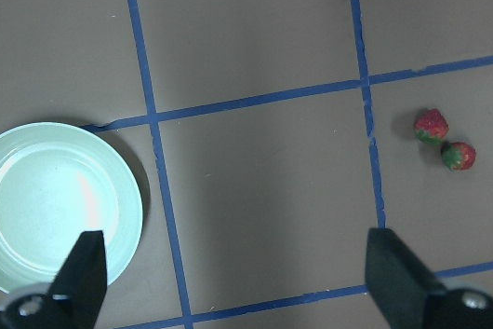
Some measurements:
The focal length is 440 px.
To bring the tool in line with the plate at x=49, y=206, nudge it left.
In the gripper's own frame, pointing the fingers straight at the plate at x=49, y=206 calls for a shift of 0.183 meters left and 0.100 meters down.
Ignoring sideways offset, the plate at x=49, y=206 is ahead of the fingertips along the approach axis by 0.288 meters.
